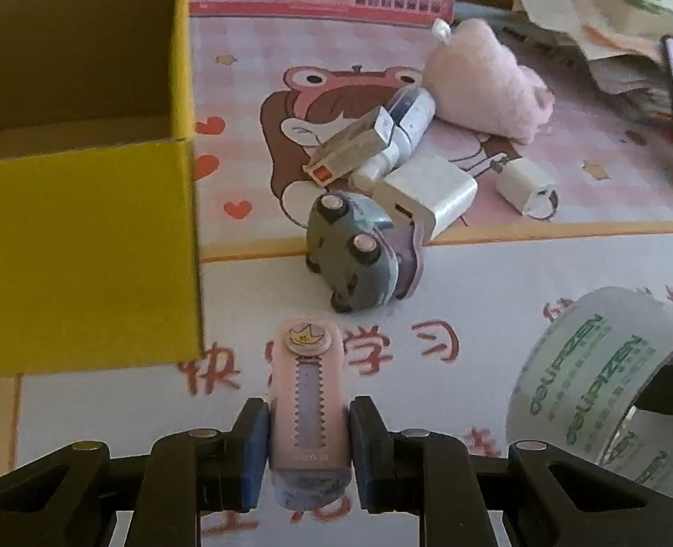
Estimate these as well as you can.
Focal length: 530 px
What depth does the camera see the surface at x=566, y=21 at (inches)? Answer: I'd estimate 18.6in.
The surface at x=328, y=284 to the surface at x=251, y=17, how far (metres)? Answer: Just about 0.372m.
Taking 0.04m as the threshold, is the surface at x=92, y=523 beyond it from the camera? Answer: yep
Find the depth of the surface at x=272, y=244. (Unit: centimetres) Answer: Close to 29.4cm.
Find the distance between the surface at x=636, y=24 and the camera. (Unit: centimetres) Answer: I'd say 44.7cm.
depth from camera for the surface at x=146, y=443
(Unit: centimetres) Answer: Roughly 20.6cm.
